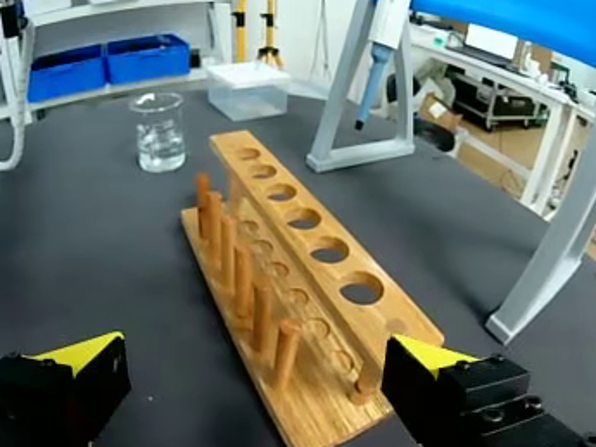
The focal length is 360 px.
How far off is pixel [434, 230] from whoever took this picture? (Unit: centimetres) Somewhere near 35.5 cm.
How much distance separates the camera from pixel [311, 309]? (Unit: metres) 0.247 m or so.
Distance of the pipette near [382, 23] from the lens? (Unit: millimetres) 295 mm.
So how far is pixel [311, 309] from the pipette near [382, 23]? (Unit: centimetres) Approximately 25.7 cm.
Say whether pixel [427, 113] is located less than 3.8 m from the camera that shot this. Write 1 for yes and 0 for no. 1
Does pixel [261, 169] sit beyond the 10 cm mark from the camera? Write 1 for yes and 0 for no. 1
